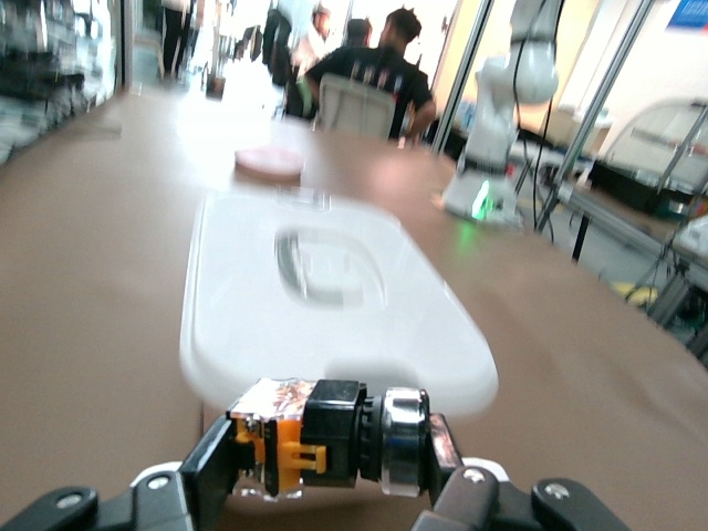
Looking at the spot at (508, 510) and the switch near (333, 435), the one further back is the switch near (333, 435).
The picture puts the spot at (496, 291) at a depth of 31 inches.
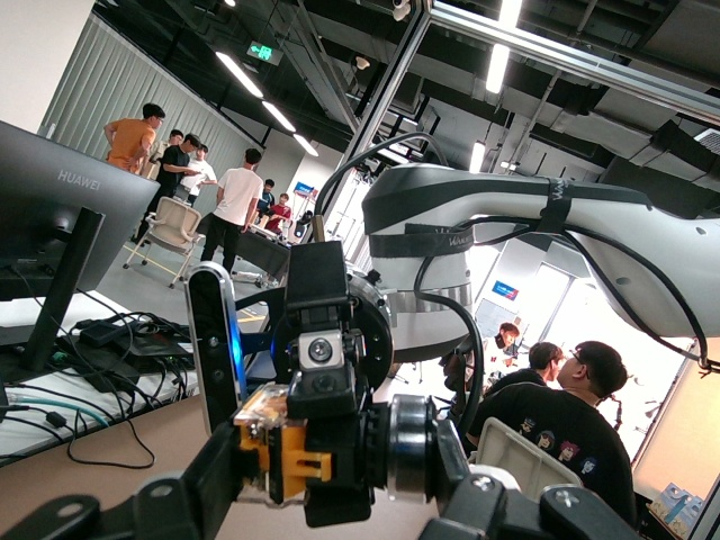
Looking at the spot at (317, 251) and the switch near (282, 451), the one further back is the spot at (317, 251).
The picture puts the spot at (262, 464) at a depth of 6 inches.
